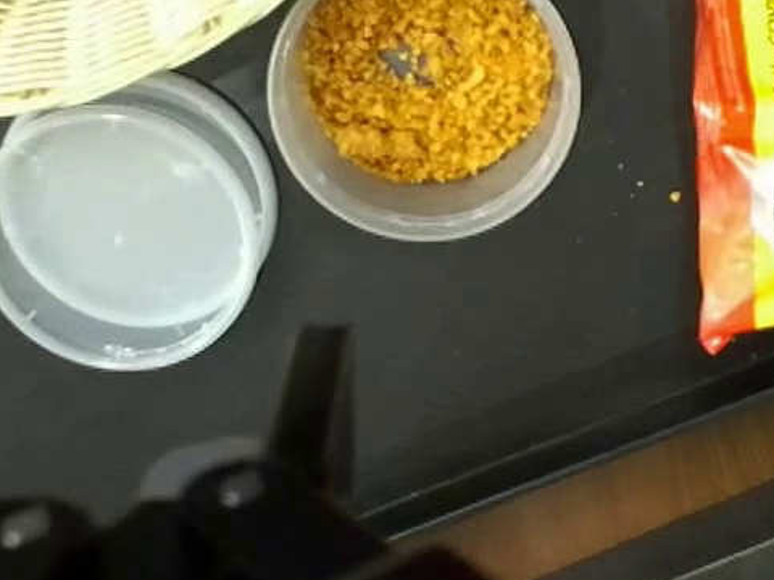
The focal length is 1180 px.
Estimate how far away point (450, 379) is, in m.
0.540
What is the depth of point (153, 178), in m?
0.493
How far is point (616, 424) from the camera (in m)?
0.549
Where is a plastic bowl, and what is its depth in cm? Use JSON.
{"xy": [423, 213], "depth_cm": 47.4}
